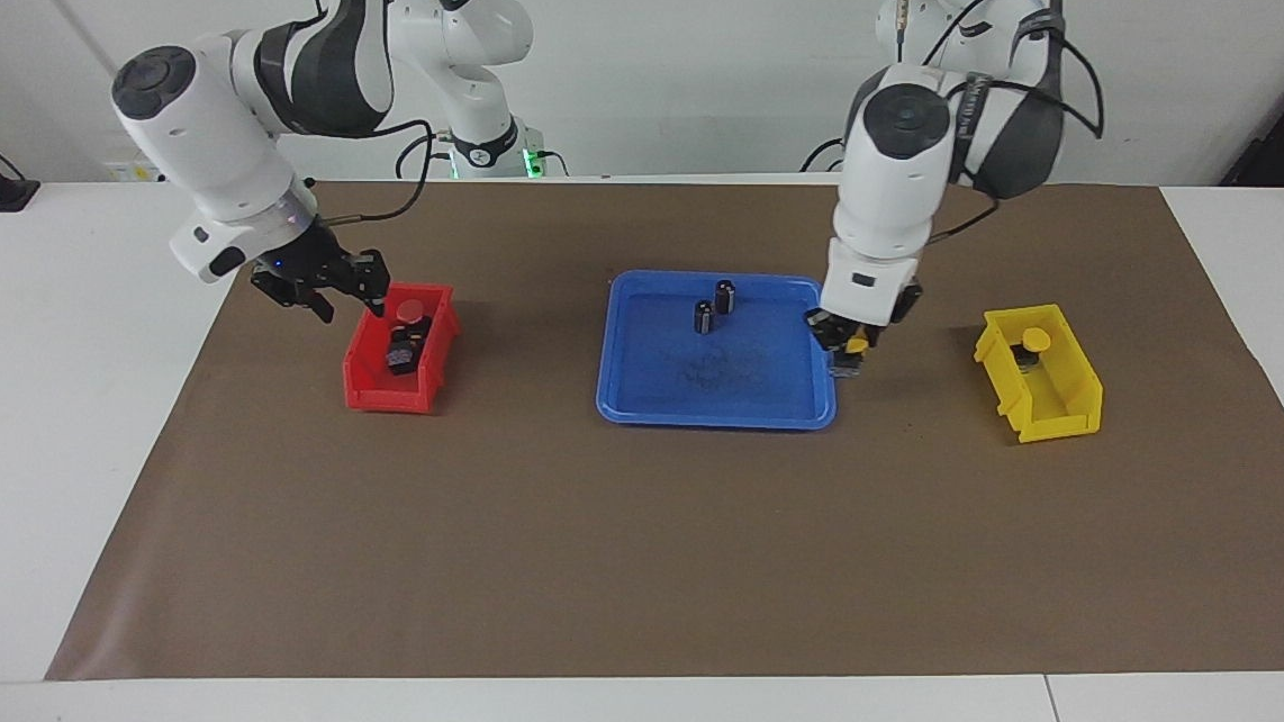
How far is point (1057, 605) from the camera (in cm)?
83.2
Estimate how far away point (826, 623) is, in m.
0.819
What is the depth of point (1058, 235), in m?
1.187
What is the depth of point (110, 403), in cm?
96.5
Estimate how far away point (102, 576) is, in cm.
83.1
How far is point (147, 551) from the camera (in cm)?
85.0
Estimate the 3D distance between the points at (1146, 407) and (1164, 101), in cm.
132.9
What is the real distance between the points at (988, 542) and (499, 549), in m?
0.617
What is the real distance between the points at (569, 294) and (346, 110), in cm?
50.7
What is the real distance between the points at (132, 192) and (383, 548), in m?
0.853
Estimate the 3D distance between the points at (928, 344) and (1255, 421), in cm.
46.7
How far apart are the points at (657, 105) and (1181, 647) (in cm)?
157.4
